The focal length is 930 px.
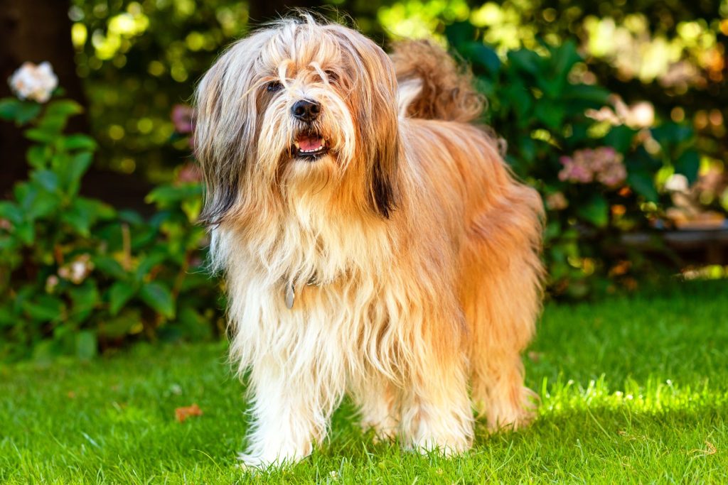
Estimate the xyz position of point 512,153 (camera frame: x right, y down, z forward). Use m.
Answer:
(1.07, -0.64, 6.64)

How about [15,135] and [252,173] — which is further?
[15,135]

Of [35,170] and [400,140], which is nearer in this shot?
[400,140]

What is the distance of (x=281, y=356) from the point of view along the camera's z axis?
3.55 meters

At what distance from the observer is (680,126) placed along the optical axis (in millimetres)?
6961

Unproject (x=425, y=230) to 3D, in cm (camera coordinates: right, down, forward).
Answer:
(24, -5, 356)

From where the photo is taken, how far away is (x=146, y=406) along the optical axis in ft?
15.9

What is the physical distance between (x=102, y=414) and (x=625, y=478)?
9.02 feet

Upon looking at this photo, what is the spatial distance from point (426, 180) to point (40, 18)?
232 inches

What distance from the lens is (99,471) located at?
3621 millimetres

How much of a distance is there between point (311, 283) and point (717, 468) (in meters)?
1.52

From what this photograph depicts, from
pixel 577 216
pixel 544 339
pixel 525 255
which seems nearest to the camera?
pixel 525 255

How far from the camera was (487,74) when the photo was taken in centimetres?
662

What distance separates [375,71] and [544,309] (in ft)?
12.9

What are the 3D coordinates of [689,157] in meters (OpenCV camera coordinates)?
(2.40, -0.63, 6.85)

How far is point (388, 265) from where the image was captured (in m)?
3.38

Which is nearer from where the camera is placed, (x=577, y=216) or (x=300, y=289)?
(x=300, y=289)

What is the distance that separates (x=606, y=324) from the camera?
613cm

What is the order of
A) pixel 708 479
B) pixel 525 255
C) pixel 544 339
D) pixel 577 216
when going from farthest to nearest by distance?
pixel 577 216, pixel 544 339, pixel 525 255, pixel 708 479

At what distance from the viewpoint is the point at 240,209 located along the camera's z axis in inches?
130

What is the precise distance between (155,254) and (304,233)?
3.29 m

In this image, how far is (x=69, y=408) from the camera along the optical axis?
4.85m

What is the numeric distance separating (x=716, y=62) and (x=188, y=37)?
585 centimetres
